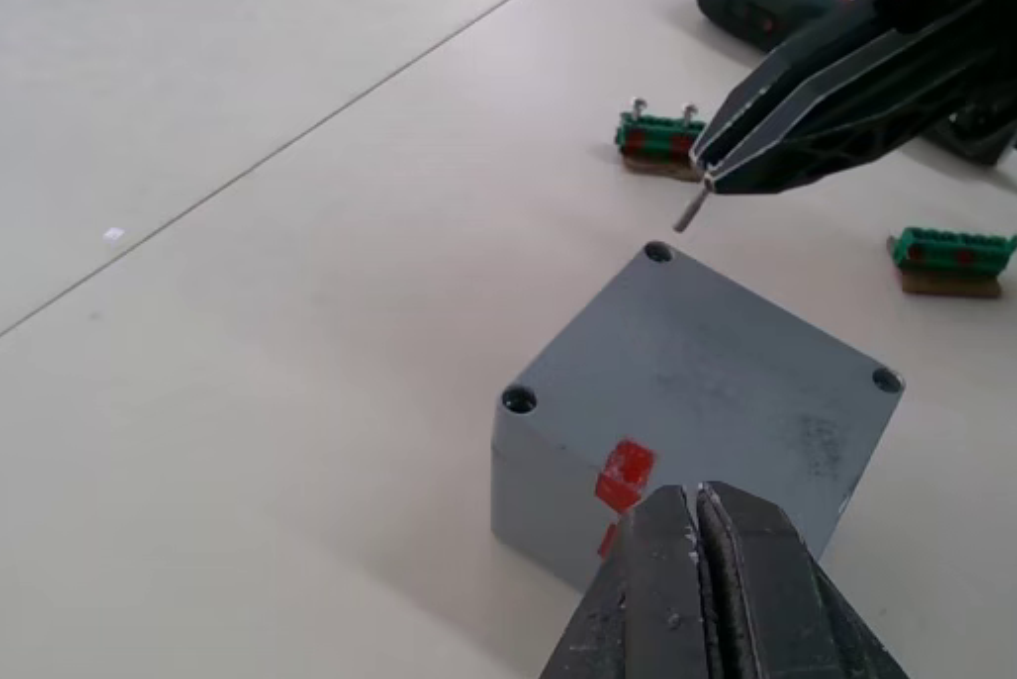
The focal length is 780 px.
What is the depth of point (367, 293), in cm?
25.5
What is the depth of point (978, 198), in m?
0.351
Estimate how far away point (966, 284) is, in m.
0.312
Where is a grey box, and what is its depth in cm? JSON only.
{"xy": [681, 379], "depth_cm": 18.3}
